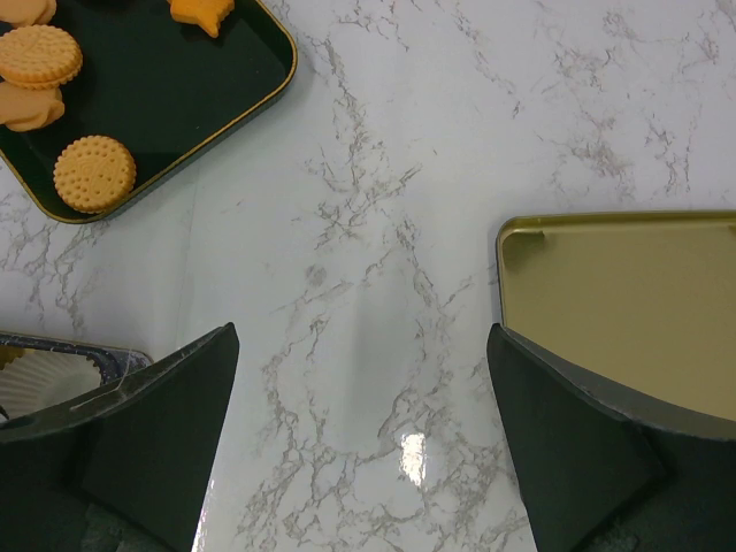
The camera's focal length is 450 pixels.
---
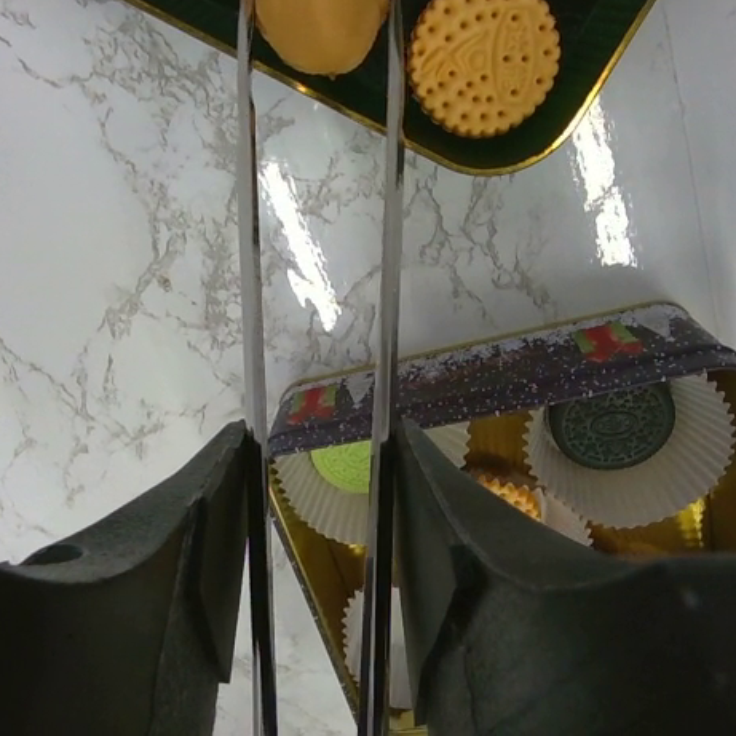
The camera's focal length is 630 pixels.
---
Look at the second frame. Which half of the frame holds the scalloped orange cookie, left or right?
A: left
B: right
B
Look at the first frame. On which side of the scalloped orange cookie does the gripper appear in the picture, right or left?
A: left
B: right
B
